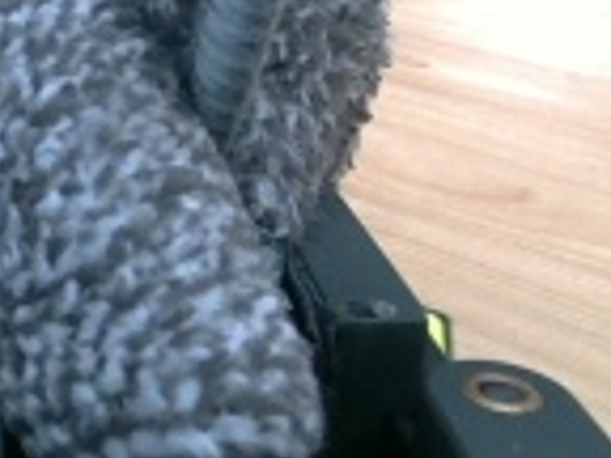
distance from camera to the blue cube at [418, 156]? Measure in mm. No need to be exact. not found
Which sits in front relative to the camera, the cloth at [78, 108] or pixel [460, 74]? cloth at [78, 108]
